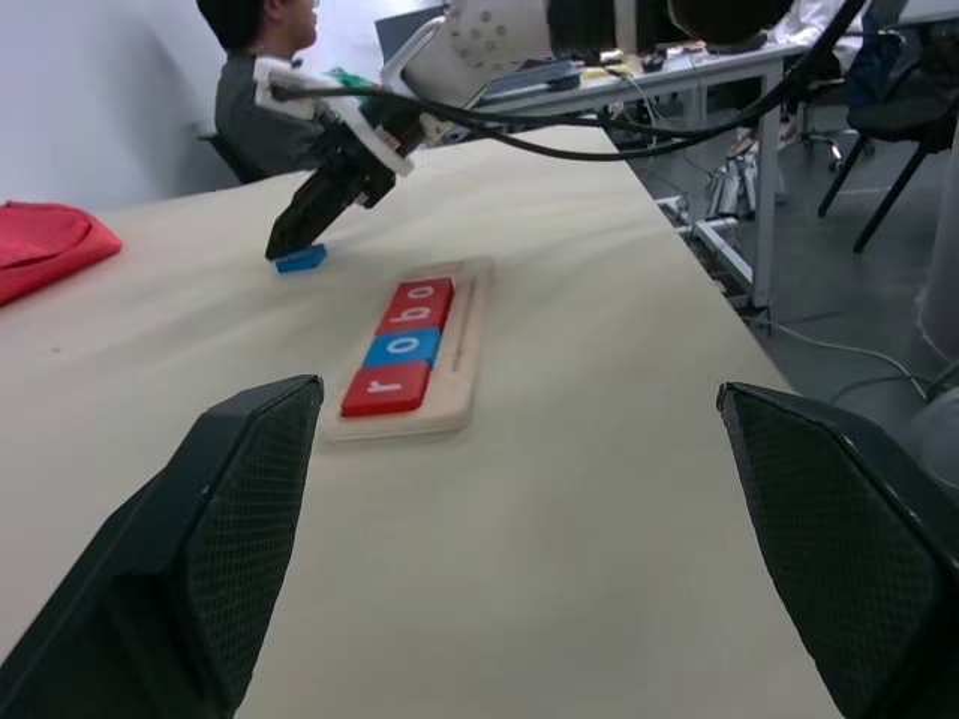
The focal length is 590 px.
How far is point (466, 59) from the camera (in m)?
0.334
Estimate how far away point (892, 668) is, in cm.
6.0
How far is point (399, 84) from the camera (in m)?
0.345
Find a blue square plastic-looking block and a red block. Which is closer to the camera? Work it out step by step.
Blue square plastic-looking block: pixel (400, 348), depth ≈ 24.7 cm
Red block: pixel (381, 390), depth ≈ 21.8 cm
Comparison: 21.8 < 24.7
Closer: red block
